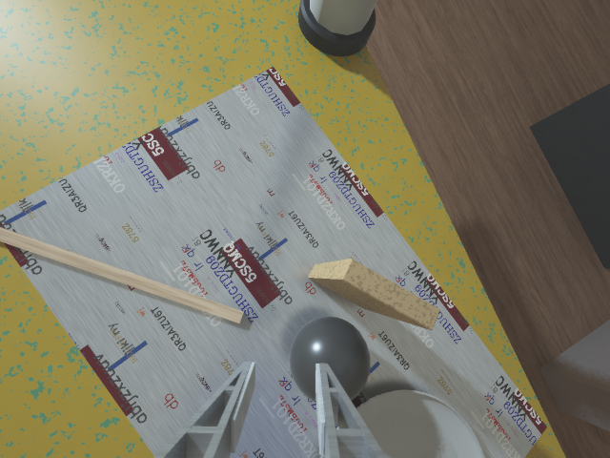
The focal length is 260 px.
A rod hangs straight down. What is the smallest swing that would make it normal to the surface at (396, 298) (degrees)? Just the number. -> 0
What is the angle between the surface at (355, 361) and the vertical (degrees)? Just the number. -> 67
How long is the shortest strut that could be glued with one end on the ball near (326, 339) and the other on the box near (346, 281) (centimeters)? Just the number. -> 2
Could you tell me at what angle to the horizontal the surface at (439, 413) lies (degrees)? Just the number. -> 18
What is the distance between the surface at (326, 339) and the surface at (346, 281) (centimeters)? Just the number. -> 7
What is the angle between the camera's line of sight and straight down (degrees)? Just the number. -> 14
